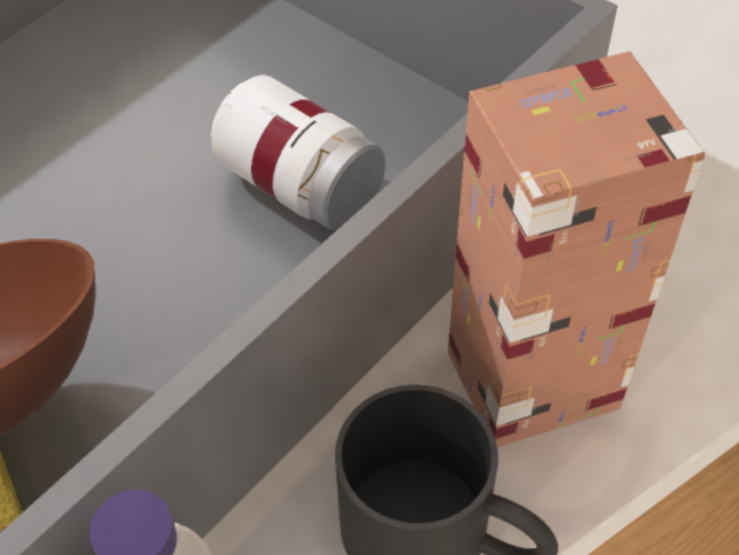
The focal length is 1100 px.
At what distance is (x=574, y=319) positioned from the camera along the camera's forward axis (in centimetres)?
51.6

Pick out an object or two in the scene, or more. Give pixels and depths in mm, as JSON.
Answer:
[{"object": "mug", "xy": [425, 481], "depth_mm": 578}, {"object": "jar", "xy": [297, 151], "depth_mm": 647}]

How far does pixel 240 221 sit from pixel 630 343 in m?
0.262

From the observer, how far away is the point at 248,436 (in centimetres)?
54.3

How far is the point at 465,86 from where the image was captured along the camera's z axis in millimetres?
747

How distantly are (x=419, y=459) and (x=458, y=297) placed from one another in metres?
0.088

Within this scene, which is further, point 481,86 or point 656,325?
point 481,86

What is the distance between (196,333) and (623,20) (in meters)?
0.400

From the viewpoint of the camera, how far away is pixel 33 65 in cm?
78.2

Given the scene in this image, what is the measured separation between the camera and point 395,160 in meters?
0.721

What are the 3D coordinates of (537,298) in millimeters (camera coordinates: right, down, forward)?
(75, 10, 491)

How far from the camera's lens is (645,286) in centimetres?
51.5

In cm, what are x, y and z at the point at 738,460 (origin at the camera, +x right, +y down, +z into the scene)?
(43.4, 21.5, 129.6)

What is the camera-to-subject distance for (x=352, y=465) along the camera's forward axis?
55.1cm

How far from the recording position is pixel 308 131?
65.0cm

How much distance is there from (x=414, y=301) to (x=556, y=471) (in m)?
0.122
